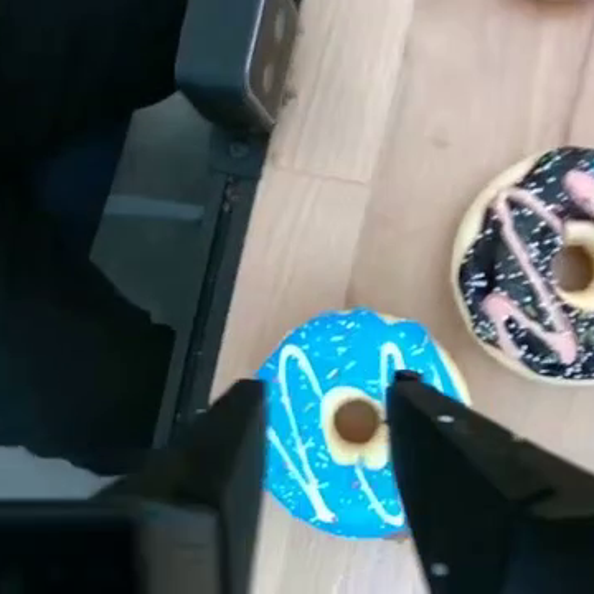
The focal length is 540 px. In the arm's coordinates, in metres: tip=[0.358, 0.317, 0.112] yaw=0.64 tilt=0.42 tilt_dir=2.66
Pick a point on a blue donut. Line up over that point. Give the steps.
Blue donut: pixel (347, 419)
Going straight down, the gripper lands at: (348, 356)
Offset right in the picture: about -0.002 m
Offset up in the picture: about -0.024 m
Picture right, in the arm's axes = (cos(yaw), sin(yaw)) = (cos(0.64), sin(0.64)) = (0.802, 0.597)
Picture up, in the arm's axes = (-sin(yaw), cos(yaw)) = (-0.597, 0.802)
Move = offset right * picture right + offset up * picture up = -0.002 * (0.802, 0.597) + (-0.024) * (-0.597, 0.802) = (0.013, -0.020) m
Target = tip + move = (0.358, 0.317) + (0.013, -0.020) = (0.371, 0.297) m
Length of the move = sqrt(0.013^2 + (-0.020)^2) = 0.024 m
Lined up before moving (within 0.02 m)? 0.024 >= 0.02, so no
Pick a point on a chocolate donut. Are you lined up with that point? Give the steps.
Chocolate donut: pixel (583, 263)
Going straight down, the gripper lands at: (348, 356)
Offset right in the picture: about 0.082 m
Offset up in the picture: about 0.033 m
Picture right, in the arm's axes = (cos(yaw), sin(yaw)) = (cos(0.64), sin(0.64)) = (0.802, 0.597)
Picture up, in the arm's axes = (-sin(yaw), cos(yaw)) = (-0.597, 0.802)
Move = offset right * picture right + offset up * picture up = 0.082 * (0.802, 0.597) + 0.033 * (-0.597, 0.802) = (0.046, 0.075) m
Target = tip + move = (0.358, 0.317) + (0.046, 0.075) = (0.404, 0.392) m
Length of the move = sqrt(0.046^2 + 0.075^2) = 0.088 m
Lined up (within 0.02 m)? 0.088 >= 0.02, so no
